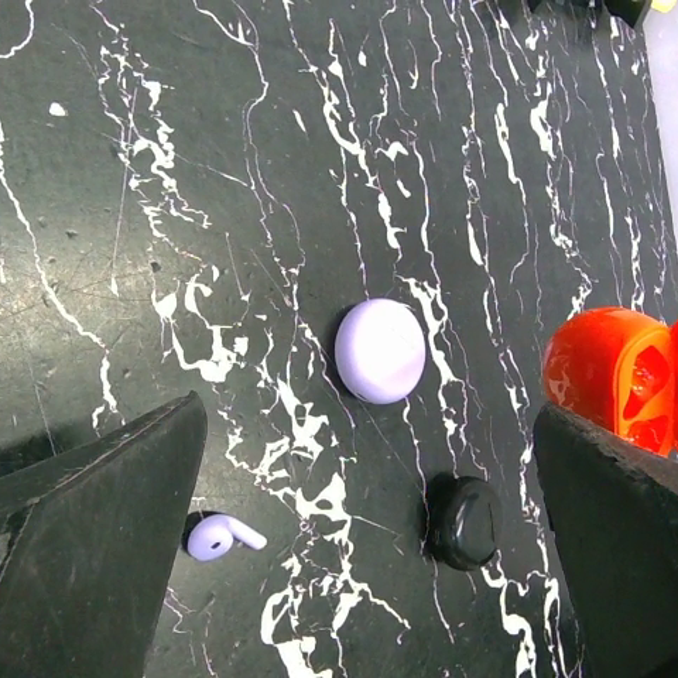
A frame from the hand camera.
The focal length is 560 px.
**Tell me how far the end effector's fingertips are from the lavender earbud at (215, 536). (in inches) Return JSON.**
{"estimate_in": 3.7}

